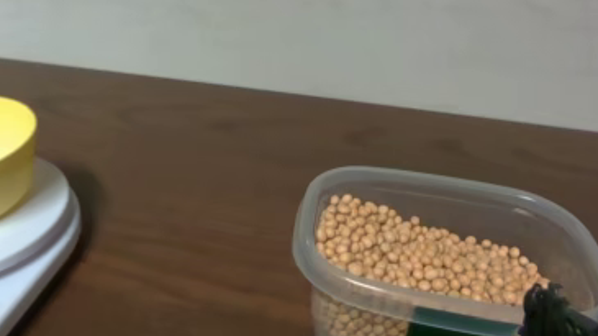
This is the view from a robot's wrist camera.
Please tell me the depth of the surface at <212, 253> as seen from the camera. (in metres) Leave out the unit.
0.372
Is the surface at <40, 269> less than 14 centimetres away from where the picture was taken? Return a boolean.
false
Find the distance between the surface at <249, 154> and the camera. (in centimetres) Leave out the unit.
49.5
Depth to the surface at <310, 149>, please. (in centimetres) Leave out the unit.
51.0
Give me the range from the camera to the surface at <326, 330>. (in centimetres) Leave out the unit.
29.6
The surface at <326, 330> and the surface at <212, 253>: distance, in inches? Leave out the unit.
4.4
